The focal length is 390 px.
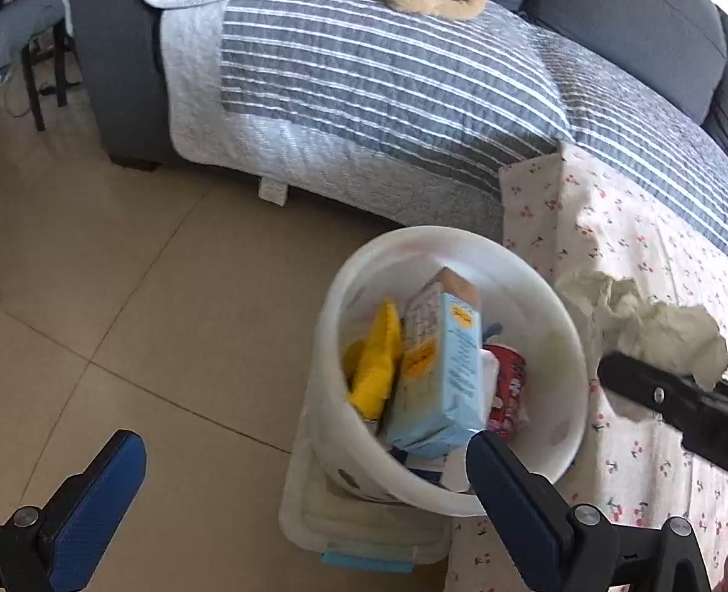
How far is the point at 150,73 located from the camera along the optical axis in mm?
439

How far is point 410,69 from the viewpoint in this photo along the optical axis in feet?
1.254

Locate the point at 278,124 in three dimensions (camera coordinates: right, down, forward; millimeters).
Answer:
(-107, -233, 475)

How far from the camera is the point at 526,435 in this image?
0.247 meters

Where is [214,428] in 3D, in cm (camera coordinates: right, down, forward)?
(-18.4, 16.4, 43.3)

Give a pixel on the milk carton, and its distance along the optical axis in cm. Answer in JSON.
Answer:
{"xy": [435, 376], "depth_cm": 19.6}

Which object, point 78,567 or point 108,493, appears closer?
point 78,567

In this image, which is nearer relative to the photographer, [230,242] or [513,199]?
[513,199]

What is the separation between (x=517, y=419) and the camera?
25.0 cm

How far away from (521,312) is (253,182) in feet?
1.825

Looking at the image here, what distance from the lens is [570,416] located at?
0.213 metres

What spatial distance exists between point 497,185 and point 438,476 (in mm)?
369

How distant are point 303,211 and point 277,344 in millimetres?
255

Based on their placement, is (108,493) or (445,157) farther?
(445,157)

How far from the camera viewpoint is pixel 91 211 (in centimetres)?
56.7

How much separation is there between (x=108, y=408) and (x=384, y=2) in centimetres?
62.3

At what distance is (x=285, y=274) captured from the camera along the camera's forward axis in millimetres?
578

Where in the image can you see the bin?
(446, 489)

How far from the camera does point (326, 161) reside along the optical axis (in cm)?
50.6
